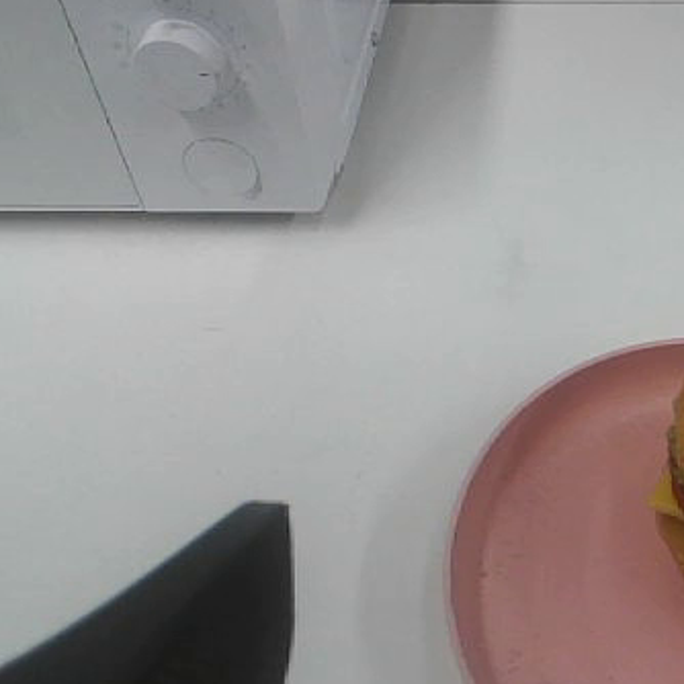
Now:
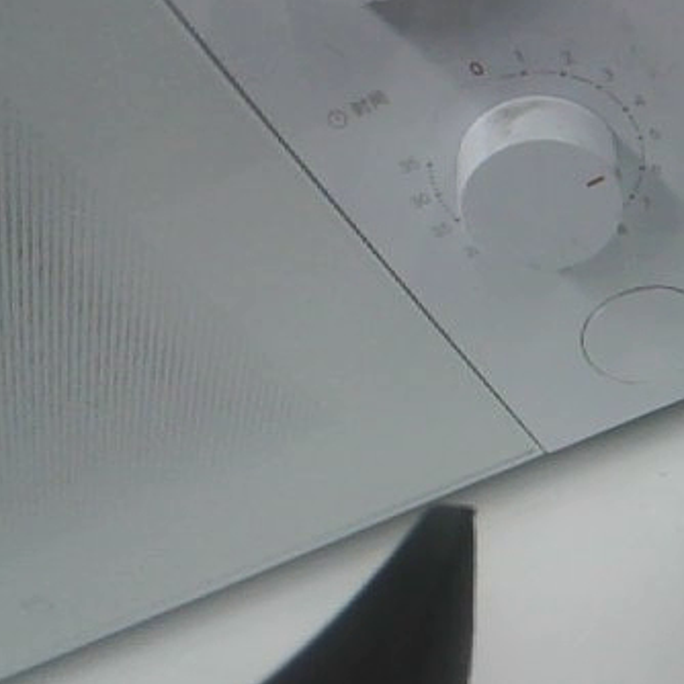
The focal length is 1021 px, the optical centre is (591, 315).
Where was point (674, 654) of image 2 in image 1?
[164, 322]
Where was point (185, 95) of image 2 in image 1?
out of view
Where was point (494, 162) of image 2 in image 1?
[156, 45]
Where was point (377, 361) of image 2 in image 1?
[64, 118]
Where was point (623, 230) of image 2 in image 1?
[220, 106]
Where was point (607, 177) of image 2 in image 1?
[209, 75]
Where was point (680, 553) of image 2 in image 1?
[194, 283]
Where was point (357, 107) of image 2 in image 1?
out of view
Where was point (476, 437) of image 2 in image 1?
[107, 184]
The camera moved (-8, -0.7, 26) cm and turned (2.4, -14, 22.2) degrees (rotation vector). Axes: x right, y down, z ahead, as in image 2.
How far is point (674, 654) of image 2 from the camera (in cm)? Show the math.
Match in image 1: (164, 322)
Lens distortion: small
Corrected for the turn = (164, 322) rotated by (-2.4, 14, -22.2) degrees = (467, 467)
Shift in x = 467 − 674 = -207 px
Pixels from centre = 467 − 591 = -124 px
Depth = (focal length × move right − pixels from centre × move ahead) / shift = (1021 × (-8) − (-124) × 26) / (-207) = (-8168 − (-3224)) / (-207) = -4944 / (-207) = 23.9 cm
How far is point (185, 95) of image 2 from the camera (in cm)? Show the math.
Match in image 1: out of view, so can't triangulate
Depth ≈ 21.4 cm
